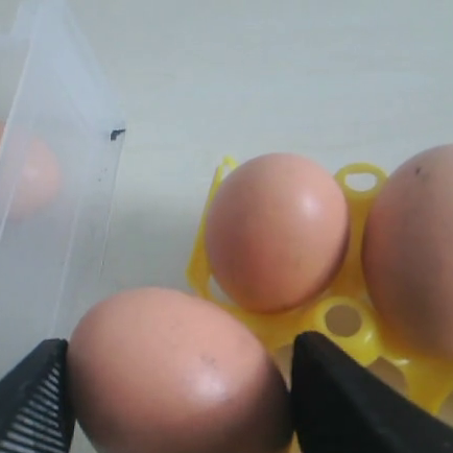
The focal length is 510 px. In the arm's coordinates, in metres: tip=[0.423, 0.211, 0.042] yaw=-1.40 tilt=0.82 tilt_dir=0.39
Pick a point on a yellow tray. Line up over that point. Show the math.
Yellow tray: at (346, 318)
Going straight down, the gripper lands at: (181, 375)
Gap right in the image ≈ 0.041 m
Gap up in the image ≈ 0.017 m
Image right, in the arm's axes = (cos(yaw), sin(yaw)) = (cos(-1.40), sin(-1.40)) = (0.170, -0.985)
Image up, in the arm's axes = (-sin(yaw), cos(yaw)) = (0.985, 0.170)
Move = gap right · image right + gap up · image up = 0.041 · (0.170, -0.985) + 0.017 · (0.985, 0.170) = (0.024, -0.037) m
Goal = tip + move = (0.423, 0.211) + (0.024, -0.037) = (0.447, 0.174) m
Distance to move = √(0.024² + (-0.037)²) = 0.044 m
Already lined up (within 0.02 m)? 0.044 ≥ 0.02, so no
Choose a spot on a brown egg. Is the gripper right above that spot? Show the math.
Brown egg: at (176, 401)
Going straight down, the gripper lands at: (181, 375)
Gap right in the image ≈ 0.004 m
Gap up in the image ≈ -0.009 m
Image right, in the arm's axes = (cos(yaw), sin(yaw)) = (cos(-1.40), sin(-1.40)) = (0.170, -0.985)
Image up, in the arm's axes = (-sin(yaw), cos(yaw)) = (0.985, 0.170)
Move = gap right · image right + gap up · image up = 0.004 · (0.170, -0.985) + (-0.009) · (0.985, 0.170) = (-0.008, -0.005) m
Goal = tip + move = (0.423, 0.211) + (-0.008, -0.005) = (0.415, 0.206) m
Distance to move = √((-0.008)² + (-0.005)²) = 0.009 m
Lined up (within 0.02 m)? 0.009 < 0.02, so yes
